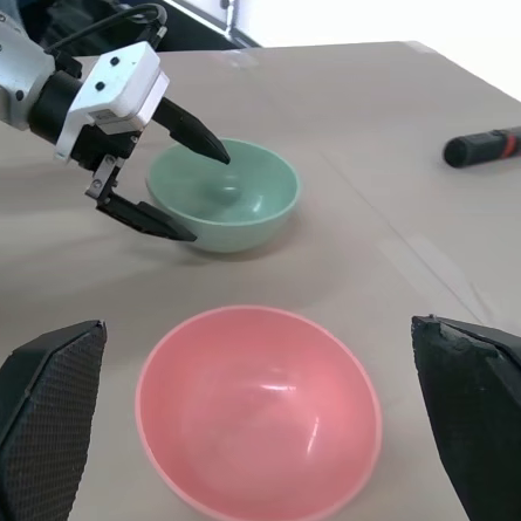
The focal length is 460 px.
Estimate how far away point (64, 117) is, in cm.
30.9
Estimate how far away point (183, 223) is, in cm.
36.7
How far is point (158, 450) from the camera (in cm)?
24.9
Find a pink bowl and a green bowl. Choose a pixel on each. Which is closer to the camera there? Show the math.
Pink bowl: at (259, 409), depth ≈ 30.6 cm
Green bowl: at (238, 204), depth ≈ 44.1 cm
Compare the depths: 30.6 < 44.1
Closer to the camera: pink bowl
